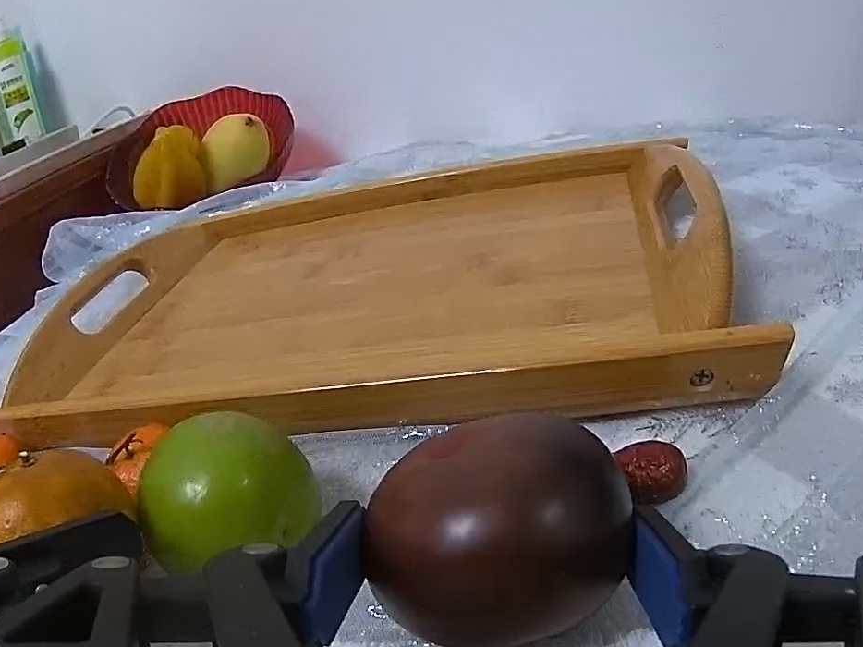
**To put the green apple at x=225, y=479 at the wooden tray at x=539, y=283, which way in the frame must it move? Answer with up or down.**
up

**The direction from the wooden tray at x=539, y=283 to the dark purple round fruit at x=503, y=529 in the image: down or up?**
down

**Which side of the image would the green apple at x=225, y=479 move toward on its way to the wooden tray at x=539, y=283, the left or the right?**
right

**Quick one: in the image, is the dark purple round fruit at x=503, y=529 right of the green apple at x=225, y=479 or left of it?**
right

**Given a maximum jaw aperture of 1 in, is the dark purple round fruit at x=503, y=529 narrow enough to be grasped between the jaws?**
No

